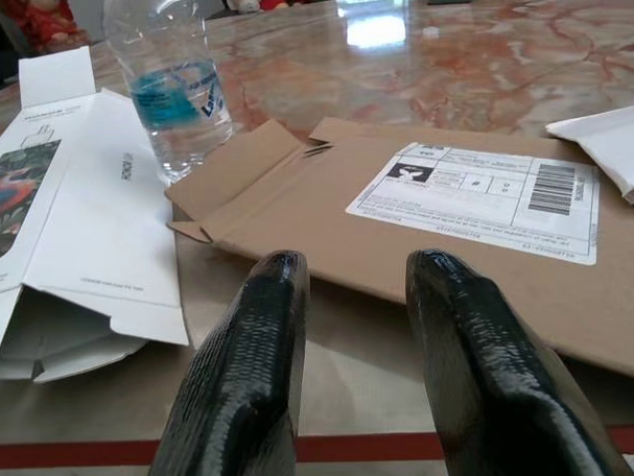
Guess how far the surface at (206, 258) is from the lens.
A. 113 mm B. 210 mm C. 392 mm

B

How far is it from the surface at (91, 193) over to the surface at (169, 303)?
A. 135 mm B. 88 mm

B

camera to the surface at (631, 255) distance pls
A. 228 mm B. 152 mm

B

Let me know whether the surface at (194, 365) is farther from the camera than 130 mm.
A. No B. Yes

A

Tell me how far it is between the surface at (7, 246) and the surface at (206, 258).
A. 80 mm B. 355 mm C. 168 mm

A

